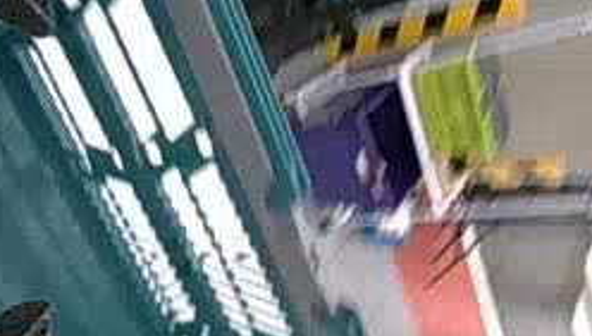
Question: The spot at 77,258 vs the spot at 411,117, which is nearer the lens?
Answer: the spot at 77,258

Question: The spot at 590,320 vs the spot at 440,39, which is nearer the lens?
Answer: the spot at 440,39

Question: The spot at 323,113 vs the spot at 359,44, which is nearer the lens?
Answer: the spot at 323,113

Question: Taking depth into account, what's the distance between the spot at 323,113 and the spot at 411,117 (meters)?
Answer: 0.30 meters

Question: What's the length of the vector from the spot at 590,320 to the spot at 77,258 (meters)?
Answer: 5.50 meters

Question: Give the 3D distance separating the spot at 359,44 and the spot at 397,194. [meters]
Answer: 0.71 meters

